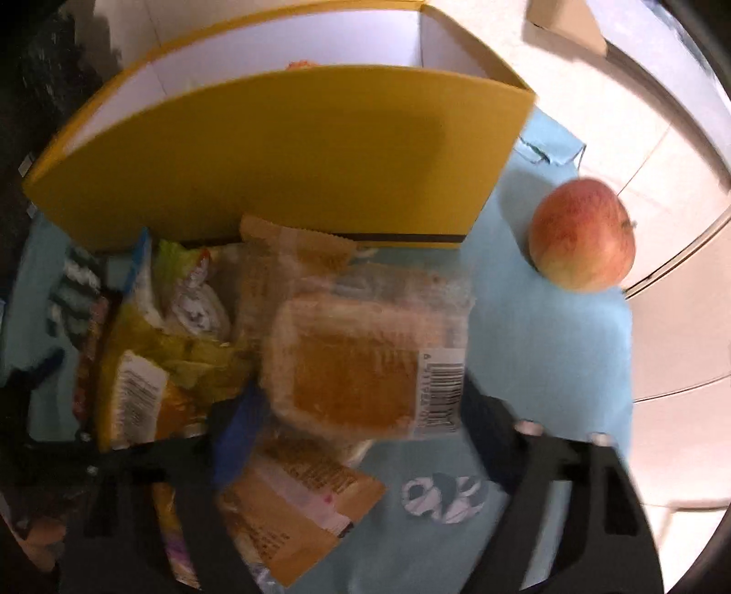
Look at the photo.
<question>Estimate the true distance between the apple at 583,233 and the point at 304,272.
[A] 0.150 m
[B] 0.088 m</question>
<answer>[A] 0.150 m</answer>
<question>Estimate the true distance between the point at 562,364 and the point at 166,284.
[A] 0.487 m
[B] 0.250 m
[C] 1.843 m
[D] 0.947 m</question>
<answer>[B] 0.250 m</answer>
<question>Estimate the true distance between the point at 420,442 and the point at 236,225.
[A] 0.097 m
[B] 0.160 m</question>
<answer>[B] 0.160 m</answer>
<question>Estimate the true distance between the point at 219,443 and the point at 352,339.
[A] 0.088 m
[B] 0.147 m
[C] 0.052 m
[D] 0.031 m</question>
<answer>[C] 0.052 m</answer>
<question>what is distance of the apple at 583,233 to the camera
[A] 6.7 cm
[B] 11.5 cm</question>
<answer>[B] 11.5 cm</answer>
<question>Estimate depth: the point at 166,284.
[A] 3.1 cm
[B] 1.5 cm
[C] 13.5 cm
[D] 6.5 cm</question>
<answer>[C] 13.5 cm</answer>
